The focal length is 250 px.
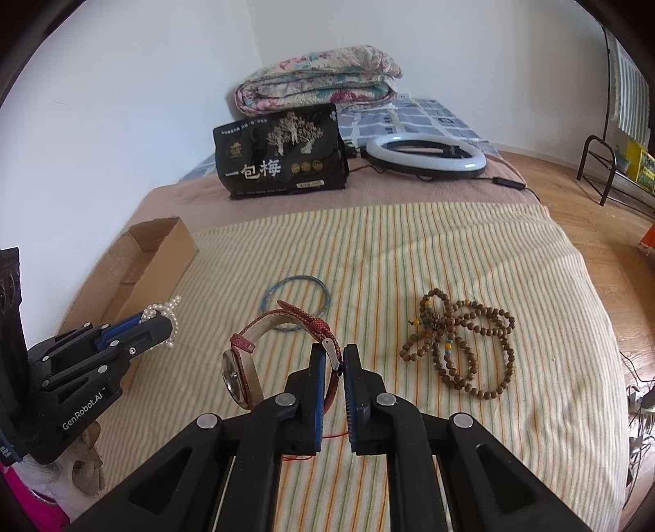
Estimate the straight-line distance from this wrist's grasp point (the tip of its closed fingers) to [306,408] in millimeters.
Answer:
57

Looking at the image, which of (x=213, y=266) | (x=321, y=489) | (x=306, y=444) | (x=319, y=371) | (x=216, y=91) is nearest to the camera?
(x=306, y=444)

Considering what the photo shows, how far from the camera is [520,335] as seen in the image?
0.185m

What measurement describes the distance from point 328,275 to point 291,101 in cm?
103.1

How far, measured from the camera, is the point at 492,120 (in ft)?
3.589

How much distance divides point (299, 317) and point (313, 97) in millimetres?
1133

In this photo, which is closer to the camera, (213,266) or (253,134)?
(213,266)

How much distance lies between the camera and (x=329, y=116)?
13.05 inches

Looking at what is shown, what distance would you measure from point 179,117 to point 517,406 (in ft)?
3.690

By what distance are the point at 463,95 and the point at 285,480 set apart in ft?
5.849

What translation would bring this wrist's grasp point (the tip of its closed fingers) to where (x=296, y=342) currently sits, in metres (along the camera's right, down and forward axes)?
(-0.031, 0.017, 0.098)

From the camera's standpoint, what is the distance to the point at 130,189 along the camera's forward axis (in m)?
0.531

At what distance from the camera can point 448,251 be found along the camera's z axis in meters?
0.267

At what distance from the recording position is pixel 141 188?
57.2 centimetres

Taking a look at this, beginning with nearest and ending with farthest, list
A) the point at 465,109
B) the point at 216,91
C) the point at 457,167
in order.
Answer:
1. the point at 457,167
2. the point at 216,91
3. the point at 465,109

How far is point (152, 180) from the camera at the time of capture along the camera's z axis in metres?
0.609

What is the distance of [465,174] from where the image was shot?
1.195ft

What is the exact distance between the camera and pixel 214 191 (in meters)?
0.508

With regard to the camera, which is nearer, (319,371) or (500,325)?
(319,371)

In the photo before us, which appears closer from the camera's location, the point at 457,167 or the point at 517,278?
the point at 517,278

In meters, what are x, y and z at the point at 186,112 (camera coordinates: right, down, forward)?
(-0.541, -0.649, 0.672)

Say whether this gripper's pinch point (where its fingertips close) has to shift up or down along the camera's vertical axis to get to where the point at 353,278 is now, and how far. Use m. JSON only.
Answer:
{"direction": "up", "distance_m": 0.043}

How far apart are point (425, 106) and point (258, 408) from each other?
4.488 feet

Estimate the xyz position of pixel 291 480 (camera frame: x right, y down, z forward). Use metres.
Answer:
(-0.029, 0.148, 0.147)

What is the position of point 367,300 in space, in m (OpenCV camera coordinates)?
(0.037, 0.015, 0.244)

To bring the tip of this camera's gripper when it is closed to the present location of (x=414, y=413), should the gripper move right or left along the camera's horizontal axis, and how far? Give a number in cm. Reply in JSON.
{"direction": "right", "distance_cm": 2.5}

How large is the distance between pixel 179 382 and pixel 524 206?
1.722ft
